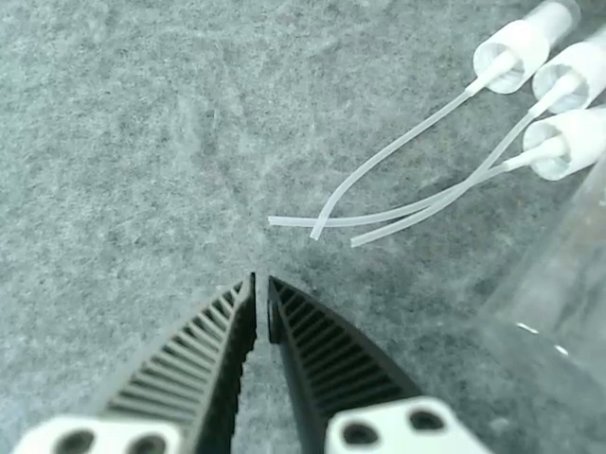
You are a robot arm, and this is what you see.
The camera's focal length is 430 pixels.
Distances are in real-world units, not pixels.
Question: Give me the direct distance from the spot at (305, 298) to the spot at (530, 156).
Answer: 11 cm

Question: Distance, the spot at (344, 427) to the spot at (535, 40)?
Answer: 17 cm

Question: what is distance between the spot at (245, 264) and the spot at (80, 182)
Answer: 8 cm

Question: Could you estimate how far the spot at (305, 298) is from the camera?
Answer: 12 cm

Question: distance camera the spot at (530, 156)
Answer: 16 cm

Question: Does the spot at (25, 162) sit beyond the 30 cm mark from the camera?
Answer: No

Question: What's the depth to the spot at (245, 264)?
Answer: 17 cm

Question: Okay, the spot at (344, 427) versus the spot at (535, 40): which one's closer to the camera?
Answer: The spot at (344, 427)

